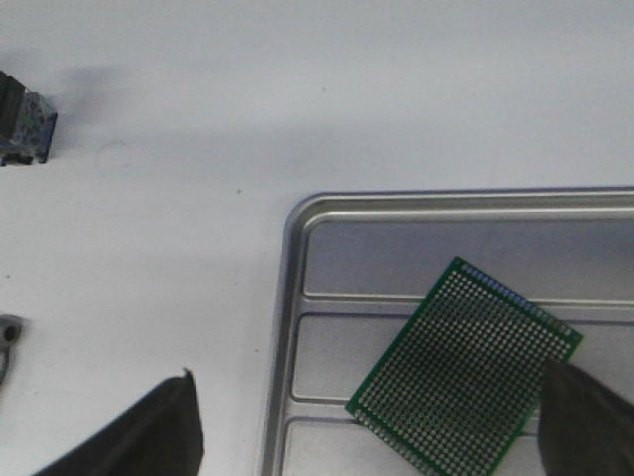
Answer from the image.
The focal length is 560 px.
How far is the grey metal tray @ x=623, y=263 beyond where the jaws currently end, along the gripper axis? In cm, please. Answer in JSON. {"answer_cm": 11.8}
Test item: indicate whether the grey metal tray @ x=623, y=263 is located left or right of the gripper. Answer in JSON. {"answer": "right"}
